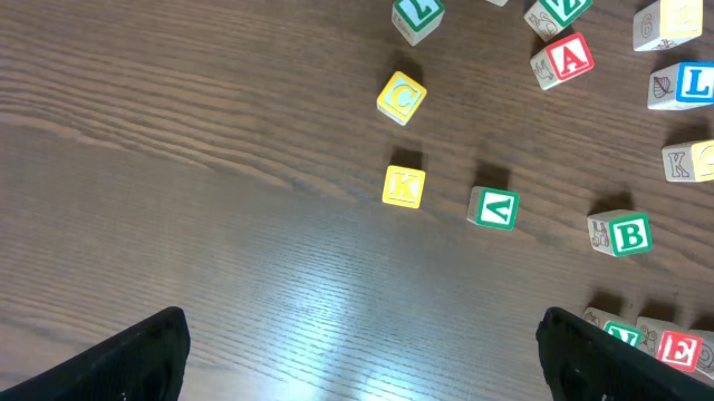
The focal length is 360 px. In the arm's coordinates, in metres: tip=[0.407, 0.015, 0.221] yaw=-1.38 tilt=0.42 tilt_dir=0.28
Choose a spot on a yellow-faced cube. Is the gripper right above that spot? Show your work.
Yellow-faced cube: at (403, 95)
Going straight down, the gripper lands at: (367, 228)
Gap right in the image ≈ 0.026 m
Gap up in the image ≈ 0.110 m
Image right, in the arm's axes = (cos(yaw), sin(yaw)) = (cos(-1.38), sin(-1.38)) = (0.190, -0.982)
Image up, in the arm's axes = (-sin(yaw), cos(yaw)) = (0.982, 0.190)
Move = gap right × image right + gap up × image up = 0.026 × (0.190, -0.982) + 0.110 × (0.982, 0.190) = (0.113, -0.005) m
Goal = tip + move = (0.407, 0.015) + (0.113, -0.005) = (0.520, 0.010) m
Distance to move = √(0.113² + (-0.005)²) = 0.113 m
Lined up (within 0.02 m)? 0.113 ≥ 0.02, so no
